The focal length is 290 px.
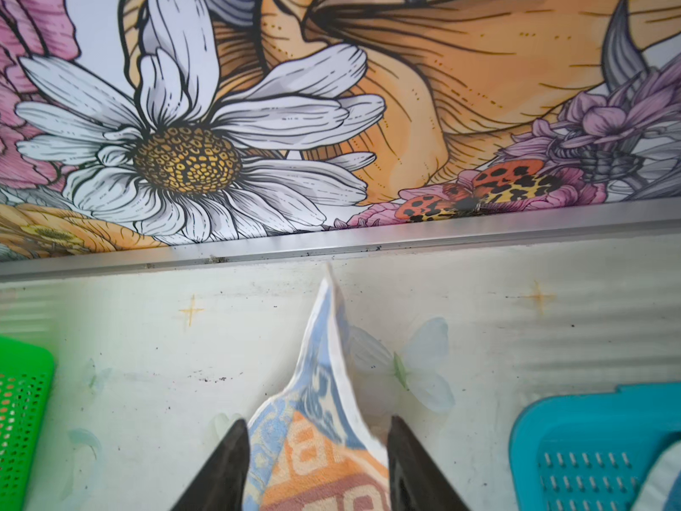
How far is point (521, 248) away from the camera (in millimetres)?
304

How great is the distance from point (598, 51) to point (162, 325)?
43.9 centimetres

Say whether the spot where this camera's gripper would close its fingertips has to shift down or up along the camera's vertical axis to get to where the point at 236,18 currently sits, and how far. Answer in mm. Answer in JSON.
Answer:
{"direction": "up", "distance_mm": 168}

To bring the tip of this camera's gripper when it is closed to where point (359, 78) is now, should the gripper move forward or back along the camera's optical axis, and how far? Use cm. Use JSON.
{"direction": "forward", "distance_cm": 9.1}

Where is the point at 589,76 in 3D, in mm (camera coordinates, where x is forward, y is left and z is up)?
(191, -149, 100)

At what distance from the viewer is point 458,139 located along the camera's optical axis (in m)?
0.23

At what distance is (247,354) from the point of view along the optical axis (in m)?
0.31

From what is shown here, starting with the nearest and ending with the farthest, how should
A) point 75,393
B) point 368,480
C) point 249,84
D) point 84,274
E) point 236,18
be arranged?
point 236,18, point 249,84, point 368,480, point 75,393, point 84,274

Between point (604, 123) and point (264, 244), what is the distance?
330 mm

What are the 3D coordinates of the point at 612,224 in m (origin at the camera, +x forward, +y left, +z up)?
(0.311, -0.270, 0.028)

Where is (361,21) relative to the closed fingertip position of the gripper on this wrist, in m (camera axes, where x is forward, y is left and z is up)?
(0.063, -0.018, 0.167)

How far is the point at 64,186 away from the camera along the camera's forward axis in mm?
268

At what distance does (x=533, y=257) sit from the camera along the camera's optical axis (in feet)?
0.98

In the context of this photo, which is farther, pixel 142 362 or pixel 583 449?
pixel 142 362

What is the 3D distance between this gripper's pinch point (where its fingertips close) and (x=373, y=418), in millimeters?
205

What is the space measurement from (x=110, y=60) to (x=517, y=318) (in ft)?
1.19

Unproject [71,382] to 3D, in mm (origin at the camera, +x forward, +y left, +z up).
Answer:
(330, 342, -151)

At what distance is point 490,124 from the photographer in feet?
0.72

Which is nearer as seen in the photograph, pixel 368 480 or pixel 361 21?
pixel 361 21

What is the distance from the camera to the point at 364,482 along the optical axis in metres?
0.23

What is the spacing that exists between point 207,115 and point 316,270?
7.16 inches

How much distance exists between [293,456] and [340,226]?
23.5 centimetres

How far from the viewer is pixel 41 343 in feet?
1.16

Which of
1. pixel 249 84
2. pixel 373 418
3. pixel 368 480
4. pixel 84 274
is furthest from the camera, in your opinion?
pixel 84 274

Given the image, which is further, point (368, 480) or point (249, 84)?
point (368, 480)

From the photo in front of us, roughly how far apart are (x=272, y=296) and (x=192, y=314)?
0.10 meters

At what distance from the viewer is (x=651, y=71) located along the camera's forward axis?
0.625 feet
